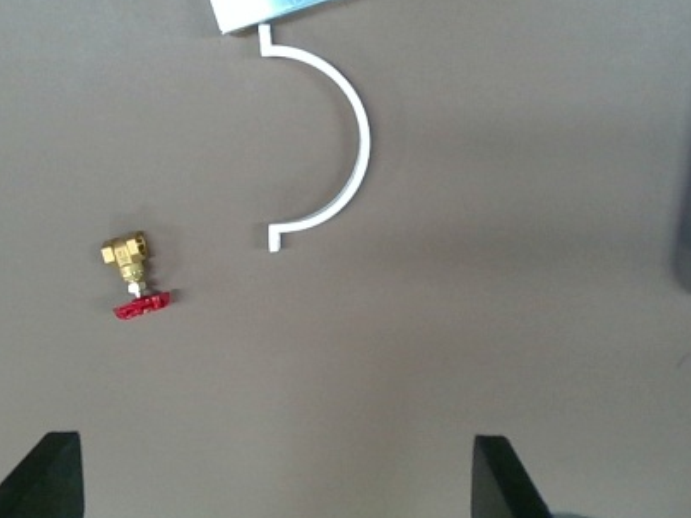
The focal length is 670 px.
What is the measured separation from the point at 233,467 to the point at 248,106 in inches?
14.47

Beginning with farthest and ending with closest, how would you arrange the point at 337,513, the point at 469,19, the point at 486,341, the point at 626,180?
1. the point at 337,513
2. the point at 486,341
3. the point at 626,180
4. the point at 469,19

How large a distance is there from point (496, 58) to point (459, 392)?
32.4cm

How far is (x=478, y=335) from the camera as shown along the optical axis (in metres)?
0.66

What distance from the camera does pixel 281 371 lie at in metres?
0.66

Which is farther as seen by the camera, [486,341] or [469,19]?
[486,341]

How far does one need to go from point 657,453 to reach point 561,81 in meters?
0.40

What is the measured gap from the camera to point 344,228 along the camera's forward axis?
2.026ft

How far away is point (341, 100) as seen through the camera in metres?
0.58

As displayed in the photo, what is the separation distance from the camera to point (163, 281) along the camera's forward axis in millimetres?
626

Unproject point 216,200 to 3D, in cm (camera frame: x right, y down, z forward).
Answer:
(-11.9, -5.4, 60.4)

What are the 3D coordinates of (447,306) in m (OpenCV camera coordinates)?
(0.097, 0.045, 0.646)

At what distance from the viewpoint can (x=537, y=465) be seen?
2.309 feet

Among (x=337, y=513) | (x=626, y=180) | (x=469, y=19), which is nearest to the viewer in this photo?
(x=469, y=19)

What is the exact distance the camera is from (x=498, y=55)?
57.6 cm

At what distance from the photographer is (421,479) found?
0.70m

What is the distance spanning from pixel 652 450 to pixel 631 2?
1.461 ft

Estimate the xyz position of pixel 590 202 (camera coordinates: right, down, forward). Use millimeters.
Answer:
(227, -53, 621)

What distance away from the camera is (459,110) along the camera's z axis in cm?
58.9

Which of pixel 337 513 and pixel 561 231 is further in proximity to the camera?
pixel 337 513

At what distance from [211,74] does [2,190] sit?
22.2 cm

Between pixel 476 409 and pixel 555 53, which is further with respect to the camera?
pixel 476 409

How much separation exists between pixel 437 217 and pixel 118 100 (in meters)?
0.31
